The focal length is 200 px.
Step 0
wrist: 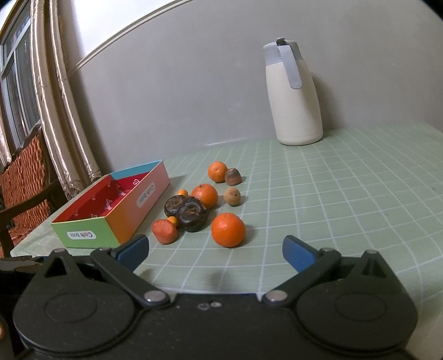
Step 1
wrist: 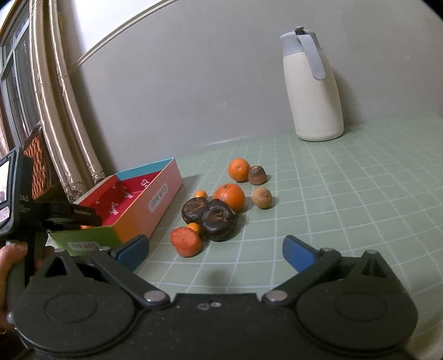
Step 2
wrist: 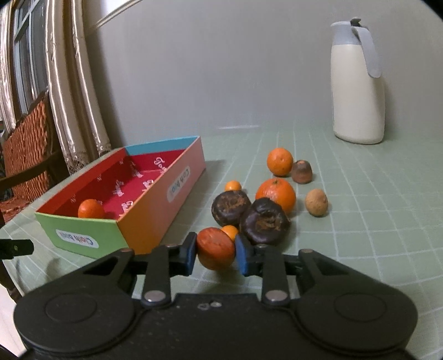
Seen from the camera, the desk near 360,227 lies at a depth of 169 mm.
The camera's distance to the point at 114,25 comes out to 517 mm.
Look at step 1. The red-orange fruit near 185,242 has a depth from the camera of 222 mm.
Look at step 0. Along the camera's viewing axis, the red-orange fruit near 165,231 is 267 mm out.
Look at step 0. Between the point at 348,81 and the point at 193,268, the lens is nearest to the point at 193,268.
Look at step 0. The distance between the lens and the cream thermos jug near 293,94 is 421 mm.
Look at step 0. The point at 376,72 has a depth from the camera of 414 mm.
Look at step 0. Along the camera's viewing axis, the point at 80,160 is 788 mm out.
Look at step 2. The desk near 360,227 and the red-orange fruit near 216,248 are 153 mm apart.
